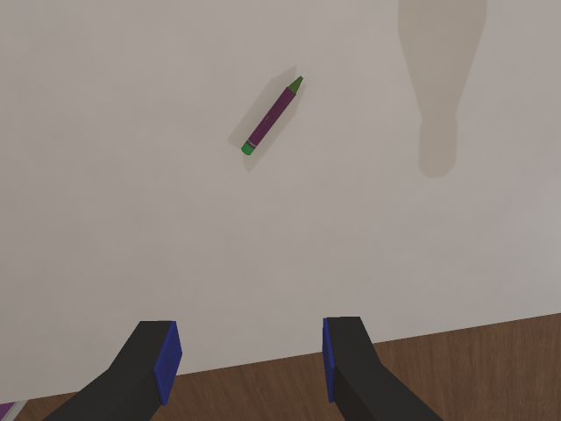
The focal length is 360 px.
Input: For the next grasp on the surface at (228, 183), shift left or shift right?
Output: left
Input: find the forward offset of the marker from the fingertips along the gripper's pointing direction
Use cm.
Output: 28.7
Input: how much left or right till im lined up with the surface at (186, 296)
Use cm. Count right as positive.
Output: -11.6
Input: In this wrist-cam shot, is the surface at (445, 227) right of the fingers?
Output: yes
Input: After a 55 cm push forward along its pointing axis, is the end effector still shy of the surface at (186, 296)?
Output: no
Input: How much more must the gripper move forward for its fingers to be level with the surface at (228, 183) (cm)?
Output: 29.9
